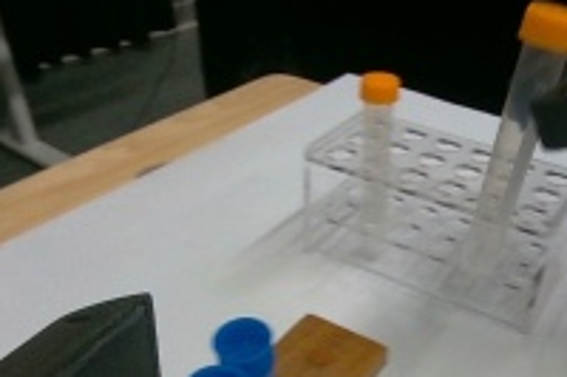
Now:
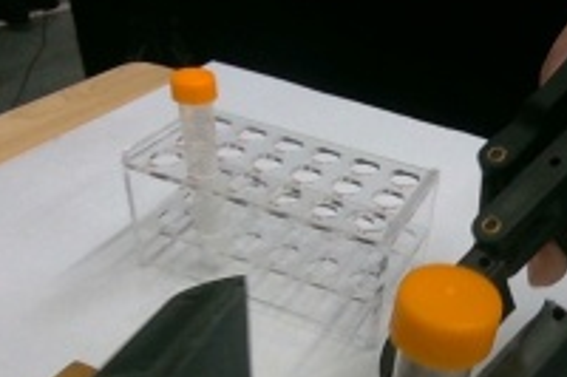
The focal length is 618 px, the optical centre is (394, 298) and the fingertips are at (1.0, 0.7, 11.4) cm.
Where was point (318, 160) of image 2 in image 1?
[477, 159]
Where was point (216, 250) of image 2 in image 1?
[378, 238]
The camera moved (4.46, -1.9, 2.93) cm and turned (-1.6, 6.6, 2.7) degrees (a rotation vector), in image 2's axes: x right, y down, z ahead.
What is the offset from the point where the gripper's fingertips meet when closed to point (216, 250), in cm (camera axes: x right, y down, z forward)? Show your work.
Match in image 1: (378, 238)
Lens distortion: small
Corrected for the turn = (378, 238) rotated by (1.6, -6.6, -2.7) degrees = (303, 222)
Parallax in x = 303 - 216 = 87 px
Pixels from centre = 303 - 394 = -91 px
Depth = (focal length * move right - pixels from centre * move ahead) / parallax = (618 * 4.46 - (-91) * 2.93) / 87 = (2756.28 - (-266.63)) / 87 = 3022.91 / 87 = 34.7 cm
Right of the camera = (x - centre x) * depth / focal length = (216 - 394) * 34.7 / 618 = -10.0 cm
Down from the camera = (y - centre y) * depth / focal length = (250 - 298) * 34.7 / 618 = -2.7 cm
From the fingertips = (right, down, depth) - fingertips = (-10.0, -2.7, 34.7) - (1.0, 0.7, 11.4) = (-11.0, -3.4, 23.3) cm
Between the fingers? no
